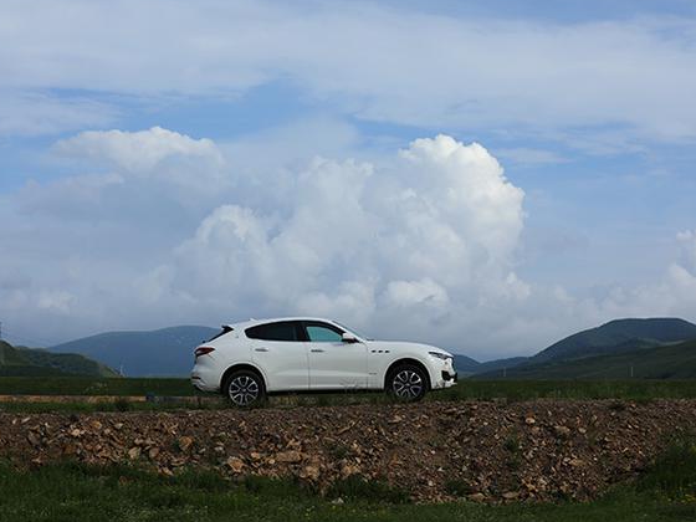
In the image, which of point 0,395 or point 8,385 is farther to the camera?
point 8,385

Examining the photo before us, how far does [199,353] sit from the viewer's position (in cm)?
2257

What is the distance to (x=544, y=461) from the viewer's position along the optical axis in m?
19.7

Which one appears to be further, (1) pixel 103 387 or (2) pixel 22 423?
(1) pixel 103 387

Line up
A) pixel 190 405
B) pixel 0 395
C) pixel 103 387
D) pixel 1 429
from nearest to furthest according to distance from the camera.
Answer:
pixel 1 429
pixel 190 405
pixel 0 395
pixel 103 387

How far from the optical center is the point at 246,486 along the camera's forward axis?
57.8 ft

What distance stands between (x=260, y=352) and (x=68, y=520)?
844 cm

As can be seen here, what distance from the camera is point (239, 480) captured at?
698 inches

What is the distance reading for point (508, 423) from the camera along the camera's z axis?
2074cm

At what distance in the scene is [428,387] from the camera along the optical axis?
22.7 m

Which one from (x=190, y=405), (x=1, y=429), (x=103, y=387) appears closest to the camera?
(x=1, y=429)

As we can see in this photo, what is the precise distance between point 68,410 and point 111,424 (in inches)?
108

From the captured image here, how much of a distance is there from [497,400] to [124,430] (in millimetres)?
8091

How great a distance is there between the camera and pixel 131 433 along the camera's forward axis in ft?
62.0

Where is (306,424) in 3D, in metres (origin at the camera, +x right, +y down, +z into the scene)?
(-0.79, 3.10, 19.95)

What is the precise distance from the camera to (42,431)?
1853 centimetres

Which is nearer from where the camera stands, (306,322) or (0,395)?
(306,322)

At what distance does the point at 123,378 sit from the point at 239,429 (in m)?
30.6

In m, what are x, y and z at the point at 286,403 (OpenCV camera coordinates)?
(-1.28, 2.97, 21.96)

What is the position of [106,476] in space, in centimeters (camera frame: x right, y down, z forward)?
(-400, 357, 1734)

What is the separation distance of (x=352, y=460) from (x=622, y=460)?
17.1ft

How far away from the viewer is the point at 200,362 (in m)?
22.5

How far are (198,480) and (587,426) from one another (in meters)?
8.01
